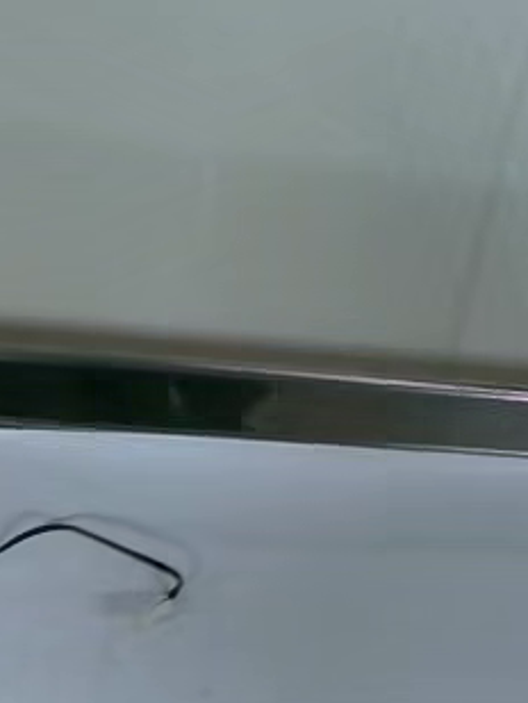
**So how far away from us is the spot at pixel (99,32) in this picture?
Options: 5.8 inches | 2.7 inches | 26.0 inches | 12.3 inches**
5.8 inches

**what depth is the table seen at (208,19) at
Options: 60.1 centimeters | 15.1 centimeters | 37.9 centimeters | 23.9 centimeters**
15.1 centimeters

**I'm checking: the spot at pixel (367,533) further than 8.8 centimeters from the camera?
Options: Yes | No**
Yes

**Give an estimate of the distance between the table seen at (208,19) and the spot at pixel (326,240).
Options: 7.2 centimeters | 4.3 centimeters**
4.3 centimeters

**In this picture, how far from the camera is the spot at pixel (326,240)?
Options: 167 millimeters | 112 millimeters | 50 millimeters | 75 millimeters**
167 millimeters

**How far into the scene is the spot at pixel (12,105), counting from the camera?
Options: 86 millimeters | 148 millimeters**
148 millimeters

